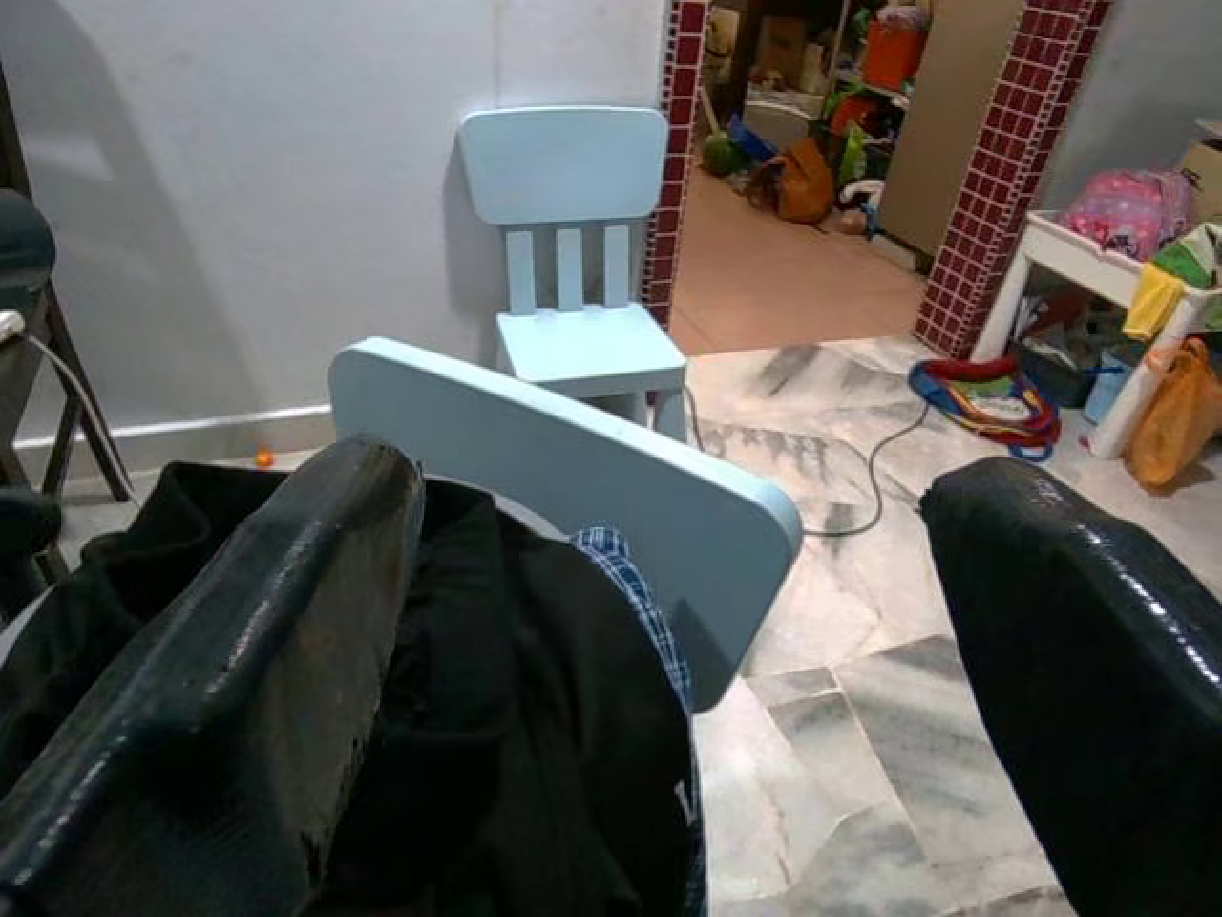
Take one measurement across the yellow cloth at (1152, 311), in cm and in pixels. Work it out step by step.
Real span ≈ 13.4 cm
Opposite edges: (1143, 339), (1166, 272)
Apparent span = √((1166 - 1143)² + (339 - 272)²) = 71 px
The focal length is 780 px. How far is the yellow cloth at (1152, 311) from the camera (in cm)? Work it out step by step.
Distance from the camera = focal length × real span / apparent span = 780 × 13.4 / 71 = 147.2 cm
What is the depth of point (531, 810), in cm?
32.5
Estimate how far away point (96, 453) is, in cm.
129.1
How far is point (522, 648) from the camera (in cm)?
37.5
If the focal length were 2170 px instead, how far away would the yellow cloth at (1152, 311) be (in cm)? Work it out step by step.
Distance from the camera = focal length × real span / apparent span = 2170 × 13.4 / 71 = 409.5 cm
